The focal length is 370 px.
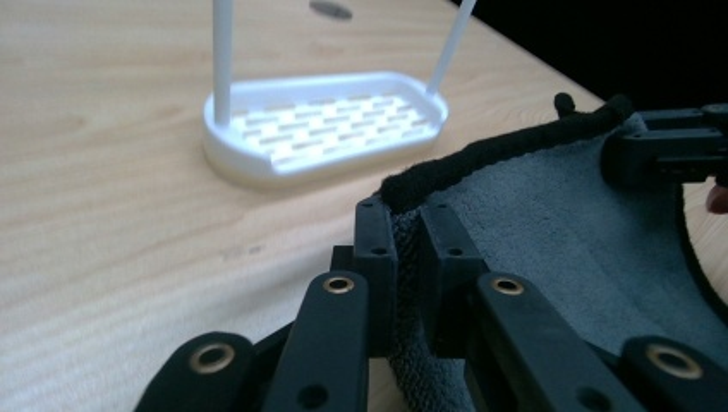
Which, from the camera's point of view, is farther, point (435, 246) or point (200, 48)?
point (200, 48)

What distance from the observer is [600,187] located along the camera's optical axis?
0.175 meters

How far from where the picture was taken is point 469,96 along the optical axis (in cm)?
35.5

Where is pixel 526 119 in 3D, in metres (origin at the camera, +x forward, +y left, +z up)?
(0.355, -0.155, 0.083)

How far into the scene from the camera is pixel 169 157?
19.8 centimetres

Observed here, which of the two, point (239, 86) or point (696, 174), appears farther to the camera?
point (239, 86)

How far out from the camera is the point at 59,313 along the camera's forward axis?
0.435 ft

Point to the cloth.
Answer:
(558, 232)

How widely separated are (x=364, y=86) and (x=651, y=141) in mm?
176

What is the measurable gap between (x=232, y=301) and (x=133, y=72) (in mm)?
179

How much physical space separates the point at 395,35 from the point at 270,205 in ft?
0.987

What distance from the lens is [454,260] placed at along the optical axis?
7.4 cm

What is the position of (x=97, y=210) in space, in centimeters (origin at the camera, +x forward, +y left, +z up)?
(16.5, 11.9, -0.2)

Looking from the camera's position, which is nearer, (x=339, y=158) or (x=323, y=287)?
(x=323, y=287)

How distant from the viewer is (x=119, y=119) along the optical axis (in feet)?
0.678

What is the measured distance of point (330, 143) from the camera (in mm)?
225

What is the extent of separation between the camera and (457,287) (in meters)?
0.075

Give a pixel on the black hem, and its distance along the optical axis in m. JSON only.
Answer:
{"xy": [481, 158], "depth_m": 0.136}

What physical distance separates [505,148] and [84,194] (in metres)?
0.185
